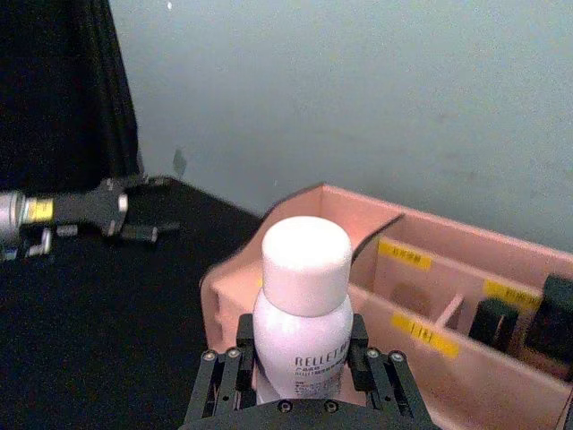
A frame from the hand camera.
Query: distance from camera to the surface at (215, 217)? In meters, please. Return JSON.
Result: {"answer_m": 0.678}
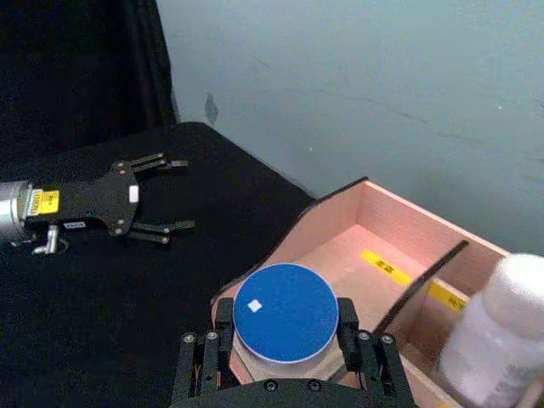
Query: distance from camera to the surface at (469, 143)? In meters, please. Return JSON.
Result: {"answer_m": 0.320}
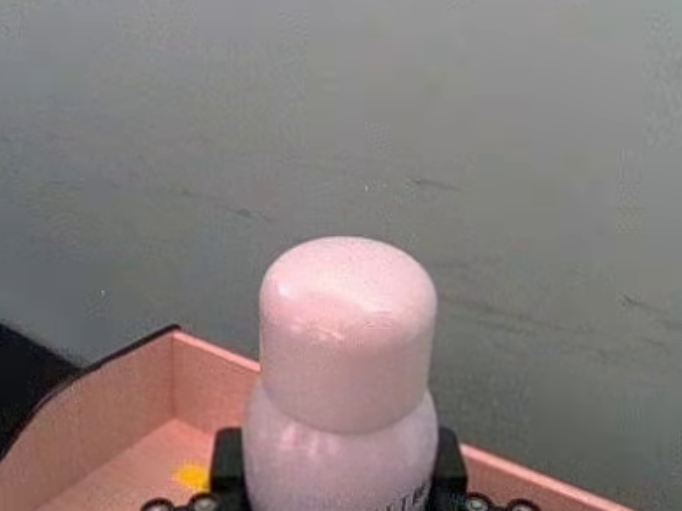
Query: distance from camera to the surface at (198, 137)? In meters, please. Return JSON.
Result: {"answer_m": 0.432}
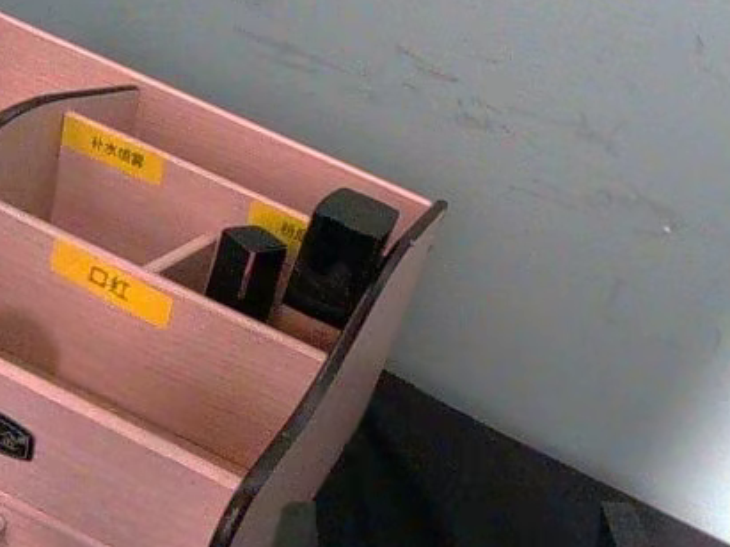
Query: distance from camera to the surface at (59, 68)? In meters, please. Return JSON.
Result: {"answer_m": 0.372}
